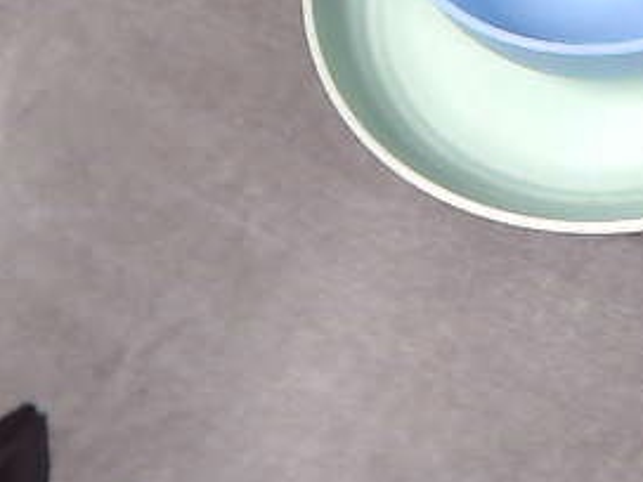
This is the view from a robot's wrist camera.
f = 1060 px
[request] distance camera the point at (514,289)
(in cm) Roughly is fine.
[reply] 33 centimeters
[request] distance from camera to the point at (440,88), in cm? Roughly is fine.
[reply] 35 centimeters
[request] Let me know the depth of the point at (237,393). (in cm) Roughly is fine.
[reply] 34 centimeters
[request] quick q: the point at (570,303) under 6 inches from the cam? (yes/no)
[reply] no
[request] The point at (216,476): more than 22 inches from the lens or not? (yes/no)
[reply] no
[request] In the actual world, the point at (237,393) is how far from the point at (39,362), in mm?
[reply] 75 millimeters
